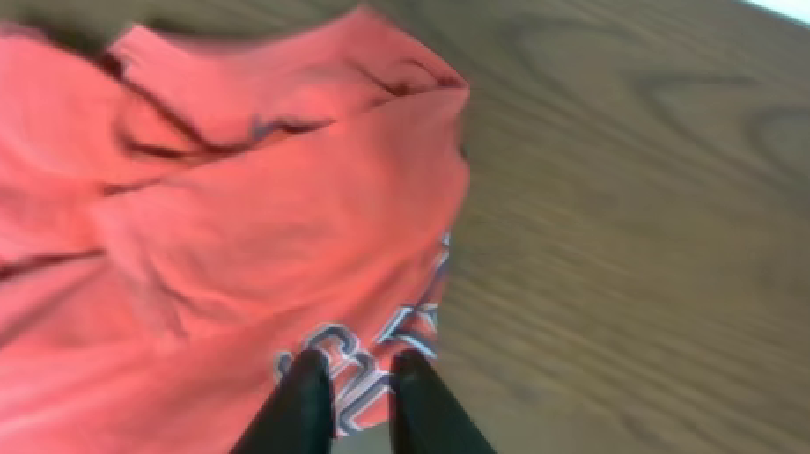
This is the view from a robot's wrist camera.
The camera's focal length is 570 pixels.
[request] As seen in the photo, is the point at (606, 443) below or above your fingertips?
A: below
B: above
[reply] A
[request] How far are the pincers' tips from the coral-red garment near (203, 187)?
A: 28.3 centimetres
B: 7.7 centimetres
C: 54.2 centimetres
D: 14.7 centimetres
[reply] A
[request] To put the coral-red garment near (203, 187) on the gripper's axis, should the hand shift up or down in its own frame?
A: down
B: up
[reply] A
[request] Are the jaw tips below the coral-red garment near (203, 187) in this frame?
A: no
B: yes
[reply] B
